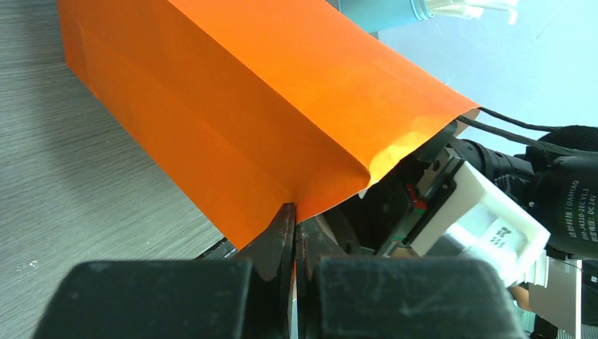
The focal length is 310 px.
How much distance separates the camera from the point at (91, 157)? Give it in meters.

0.269

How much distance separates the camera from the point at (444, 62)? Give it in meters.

0.714

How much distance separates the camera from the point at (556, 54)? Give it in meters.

0.597

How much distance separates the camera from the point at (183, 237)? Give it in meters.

0.345

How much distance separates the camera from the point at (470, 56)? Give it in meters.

0.680

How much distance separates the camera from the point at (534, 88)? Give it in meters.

0.639

